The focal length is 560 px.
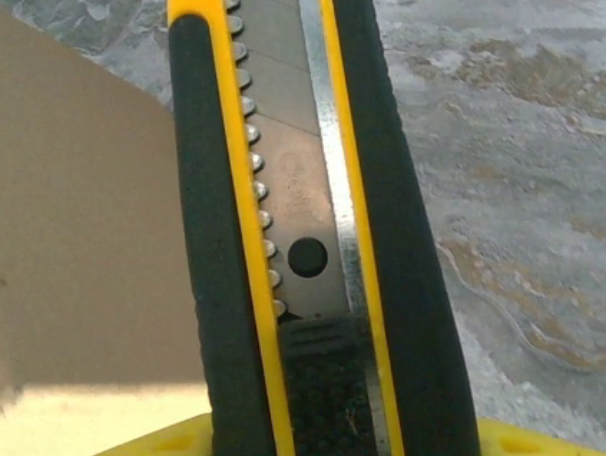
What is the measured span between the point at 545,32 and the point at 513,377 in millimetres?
162

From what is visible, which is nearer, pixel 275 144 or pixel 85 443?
pixel 275 144

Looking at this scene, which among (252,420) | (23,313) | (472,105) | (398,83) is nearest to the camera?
(252,420)

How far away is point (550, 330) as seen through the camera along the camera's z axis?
223 millimetres

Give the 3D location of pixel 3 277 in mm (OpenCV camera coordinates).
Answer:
(-73, 12, 142)

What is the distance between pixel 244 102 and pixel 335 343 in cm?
3.5

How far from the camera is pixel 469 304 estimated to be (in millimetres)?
243

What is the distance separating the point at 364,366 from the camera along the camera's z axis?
0.238 feet

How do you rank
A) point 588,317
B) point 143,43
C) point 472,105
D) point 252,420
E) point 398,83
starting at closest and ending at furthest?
point 252,420 < point 588,317 < point 472,105 < point 398,83 < point 143,43

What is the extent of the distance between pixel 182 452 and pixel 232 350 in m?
0.019

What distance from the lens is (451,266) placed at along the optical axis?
251mm

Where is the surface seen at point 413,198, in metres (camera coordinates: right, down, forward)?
(0.015, -0.004, 0.073)

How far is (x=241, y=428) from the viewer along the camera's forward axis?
0.235ft

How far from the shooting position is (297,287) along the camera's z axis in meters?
0.077

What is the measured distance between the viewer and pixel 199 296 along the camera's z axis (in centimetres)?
7.5

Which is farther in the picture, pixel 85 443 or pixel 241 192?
pixel 85 443

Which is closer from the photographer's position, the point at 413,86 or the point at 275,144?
the point at 275,144

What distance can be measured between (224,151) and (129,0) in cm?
40.0

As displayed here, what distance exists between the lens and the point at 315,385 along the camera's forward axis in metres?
0.073

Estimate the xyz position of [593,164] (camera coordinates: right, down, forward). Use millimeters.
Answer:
(126, -28, 232)

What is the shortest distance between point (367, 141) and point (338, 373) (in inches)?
1.21

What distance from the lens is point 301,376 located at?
73 mm

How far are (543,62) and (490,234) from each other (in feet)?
0.284
